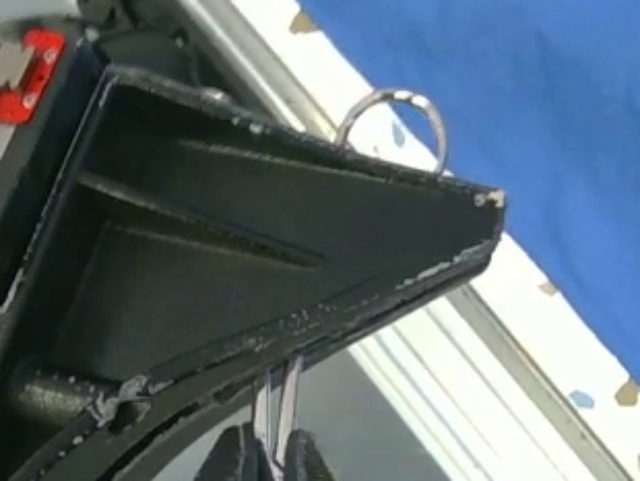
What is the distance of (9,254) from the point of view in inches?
5.59

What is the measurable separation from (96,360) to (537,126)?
0.27 metres

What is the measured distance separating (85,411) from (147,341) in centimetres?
1.9

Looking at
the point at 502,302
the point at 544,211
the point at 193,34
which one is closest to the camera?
the point at 544,211

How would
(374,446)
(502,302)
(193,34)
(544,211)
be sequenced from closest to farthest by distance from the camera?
(544,211), (502,302), (193,34), (374,446)

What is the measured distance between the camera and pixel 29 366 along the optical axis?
14.5 cm

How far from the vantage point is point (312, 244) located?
0.16 meters

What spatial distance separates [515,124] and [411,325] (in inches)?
5.73

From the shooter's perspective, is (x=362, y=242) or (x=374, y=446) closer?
(x=362, y=242)

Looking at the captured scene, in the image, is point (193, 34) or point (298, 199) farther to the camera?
point (193, 34)

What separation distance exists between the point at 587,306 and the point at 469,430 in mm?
124

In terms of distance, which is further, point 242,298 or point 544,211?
point 544,211

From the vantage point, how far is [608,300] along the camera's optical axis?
1.258 feet

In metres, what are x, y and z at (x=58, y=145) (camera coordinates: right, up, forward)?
(-0.049, 0.018, 0.152)

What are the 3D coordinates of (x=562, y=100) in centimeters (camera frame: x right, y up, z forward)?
(10.4, 5.9, 36.2)

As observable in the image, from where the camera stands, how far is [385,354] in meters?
0.50

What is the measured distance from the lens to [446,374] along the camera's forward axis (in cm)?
47.4

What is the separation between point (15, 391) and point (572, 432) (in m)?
0.35

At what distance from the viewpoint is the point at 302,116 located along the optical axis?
47.5 cm

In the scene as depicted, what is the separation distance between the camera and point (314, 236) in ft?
0.53

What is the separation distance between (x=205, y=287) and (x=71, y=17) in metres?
0.49

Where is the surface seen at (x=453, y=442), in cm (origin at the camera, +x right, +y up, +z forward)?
(8.1, -12.4, 49.0)

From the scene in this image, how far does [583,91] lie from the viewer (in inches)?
13.92
